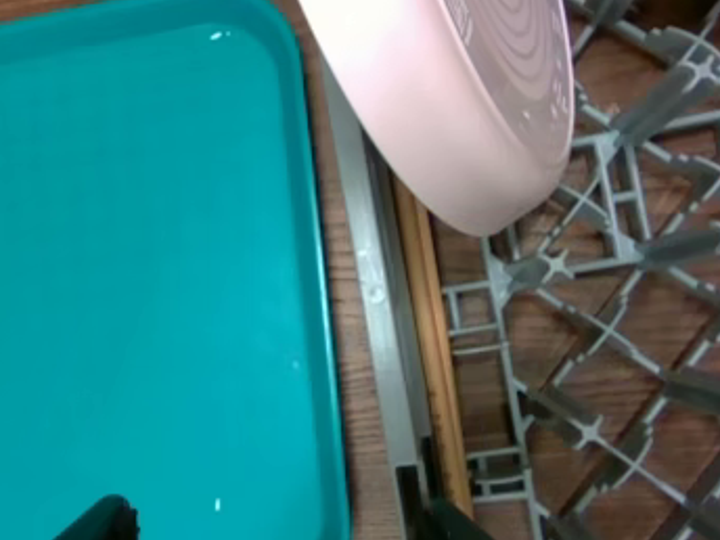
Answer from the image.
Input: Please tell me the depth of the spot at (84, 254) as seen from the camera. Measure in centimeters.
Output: Approximately 32.9 cm.
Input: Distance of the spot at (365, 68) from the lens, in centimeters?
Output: Somewhere near 14.6 cm.
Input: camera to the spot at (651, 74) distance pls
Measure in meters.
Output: About 0.311 m.
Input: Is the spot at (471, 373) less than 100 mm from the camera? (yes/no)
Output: no
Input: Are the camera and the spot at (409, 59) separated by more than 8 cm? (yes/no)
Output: yes
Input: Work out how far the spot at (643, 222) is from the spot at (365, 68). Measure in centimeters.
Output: I'd say 18.8 cm.
